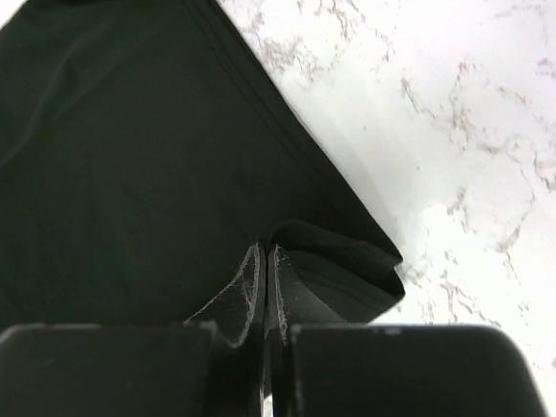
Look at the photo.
From where the camera stands, is the spot at pixel [316, 415] or the spot at pixel [289, 128] closer?

The spot at pixel [316, 415]

If I'm looking through this camera, how far away is the spot at pixel [486, 382] (cm)?

3.1 cm

Which of the spot at pixel [492, 240] and the spot at pixel [148, 342] is at the front, depth-wise?

The spot at pixel [148, 342]

Which one is closer to the lens, the spot at pixel [108, 309] or the spot at pixel [505, 240], in this image?

The spot at pixel [505, 240]

